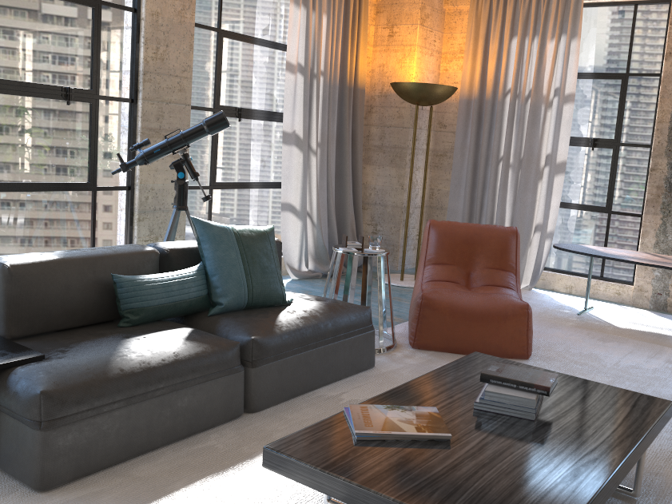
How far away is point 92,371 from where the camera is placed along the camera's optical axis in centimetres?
263

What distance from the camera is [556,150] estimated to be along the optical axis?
21.2 feet

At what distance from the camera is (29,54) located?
14.6 ft

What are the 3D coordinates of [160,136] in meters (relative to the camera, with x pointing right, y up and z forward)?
(-1.29, 0.85, 5.24)

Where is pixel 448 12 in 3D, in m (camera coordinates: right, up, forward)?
(1.16, 2.47, 7.22)

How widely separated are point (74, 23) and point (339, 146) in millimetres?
2759

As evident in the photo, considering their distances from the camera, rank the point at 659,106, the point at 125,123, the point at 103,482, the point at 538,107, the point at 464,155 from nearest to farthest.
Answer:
the point at 103,482
the point at 125,123
the point at 659,106
the point at 538,107
the point at 464,155

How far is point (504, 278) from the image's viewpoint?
4.86m

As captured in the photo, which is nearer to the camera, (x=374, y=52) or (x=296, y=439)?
(x=296, y=439)

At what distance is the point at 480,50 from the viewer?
6820 millimetres

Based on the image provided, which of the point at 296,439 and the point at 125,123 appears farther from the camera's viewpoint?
the point at 125,123

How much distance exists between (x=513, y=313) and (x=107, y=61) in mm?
3189

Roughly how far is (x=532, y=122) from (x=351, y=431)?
16.0 ft

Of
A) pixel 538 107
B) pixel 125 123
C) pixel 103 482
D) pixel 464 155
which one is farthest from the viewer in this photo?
pixel 464 155

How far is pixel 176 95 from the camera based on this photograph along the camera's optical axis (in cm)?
530

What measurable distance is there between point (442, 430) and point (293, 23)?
4.51 meters

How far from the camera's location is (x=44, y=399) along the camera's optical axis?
7.99 feet

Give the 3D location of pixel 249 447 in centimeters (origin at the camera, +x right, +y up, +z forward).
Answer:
(-35, -79, 290)

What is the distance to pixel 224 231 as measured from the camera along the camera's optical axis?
3607mm

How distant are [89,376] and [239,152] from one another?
3650mm

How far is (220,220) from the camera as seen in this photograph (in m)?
5.96

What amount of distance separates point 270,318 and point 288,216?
2953mm

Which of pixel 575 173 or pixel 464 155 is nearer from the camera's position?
pixel 575 173
